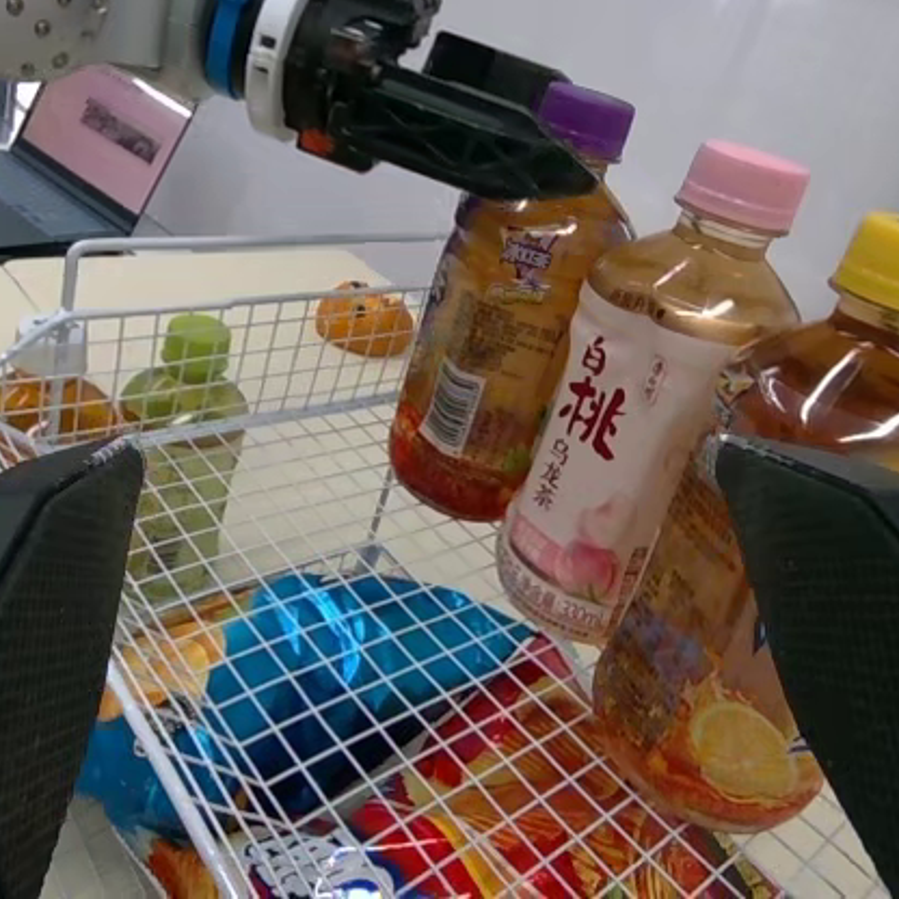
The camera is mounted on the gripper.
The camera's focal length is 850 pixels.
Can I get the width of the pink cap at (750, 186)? Close to 0.8 inches.
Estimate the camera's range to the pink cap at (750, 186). Estimated at 8.5 inches.
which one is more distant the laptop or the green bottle The laptop, by depth.
